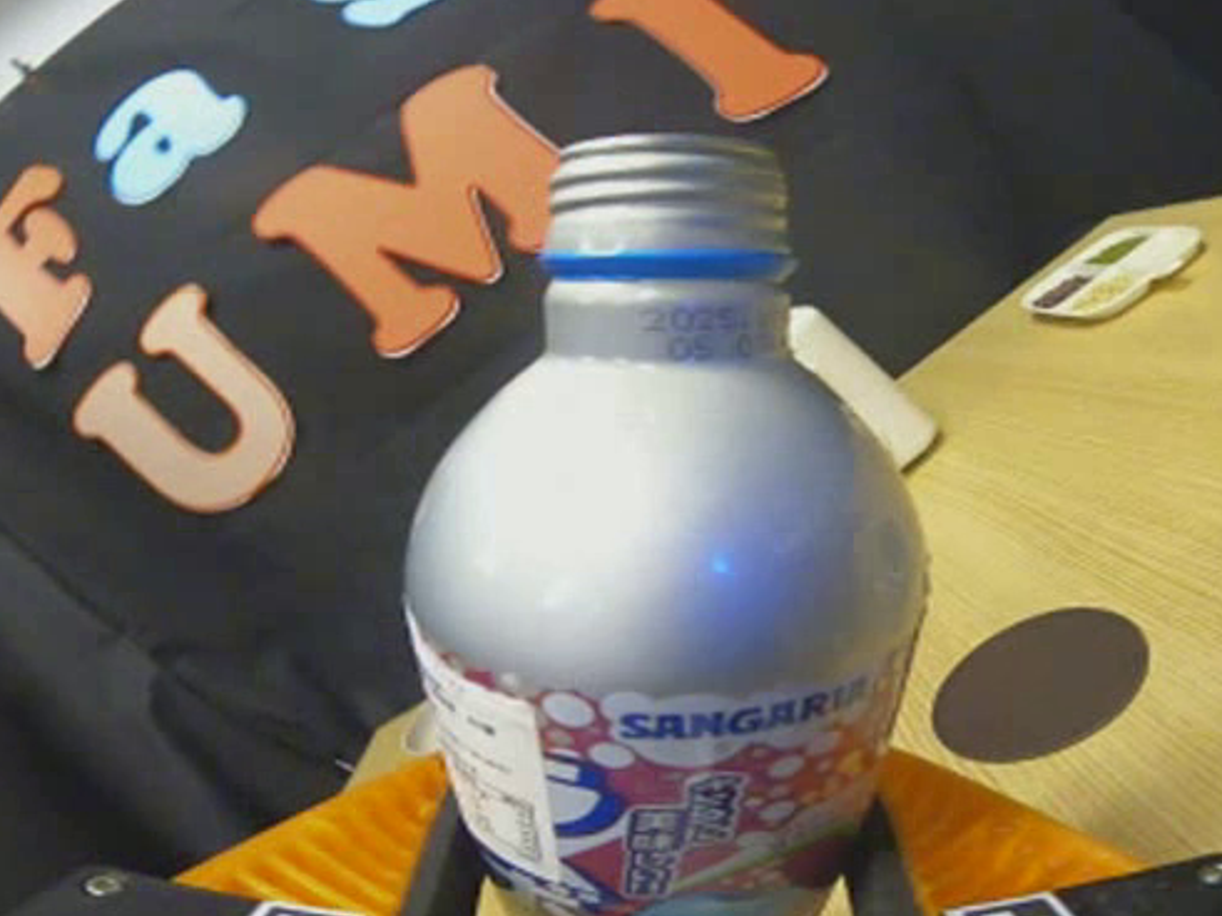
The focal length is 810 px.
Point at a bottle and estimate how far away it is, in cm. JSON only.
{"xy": [665, 548], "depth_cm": 7.5}
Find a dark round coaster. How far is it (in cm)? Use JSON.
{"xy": [1051, 673], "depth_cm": 24.6}
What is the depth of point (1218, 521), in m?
0.235
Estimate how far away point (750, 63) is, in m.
0.707
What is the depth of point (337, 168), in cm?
74.6
